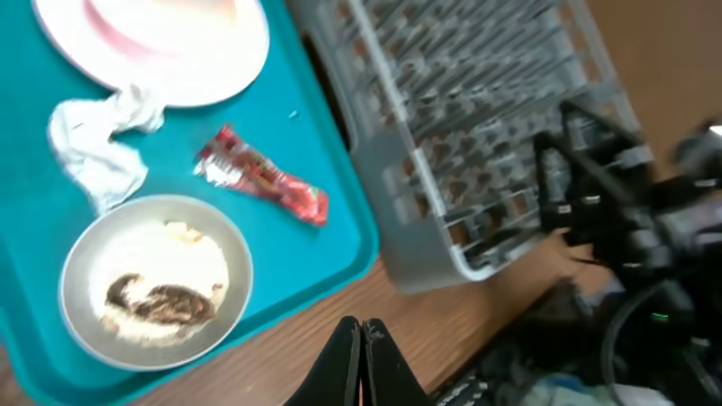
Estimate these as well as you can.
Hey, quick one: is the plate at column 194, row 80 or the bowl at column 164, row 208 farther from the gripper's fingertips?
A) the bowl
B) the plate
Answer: B) the plate
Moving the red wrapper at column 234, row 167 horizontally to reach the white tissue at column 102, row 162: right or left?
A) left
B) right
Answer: A) left
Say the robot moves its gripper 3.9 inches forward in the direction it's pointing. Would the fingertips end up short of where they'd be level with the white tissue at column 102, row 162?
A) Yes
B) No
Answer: A) Yes
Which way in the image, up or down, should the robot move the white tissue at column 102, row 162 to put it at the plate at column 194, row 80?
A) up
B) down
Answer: A) up
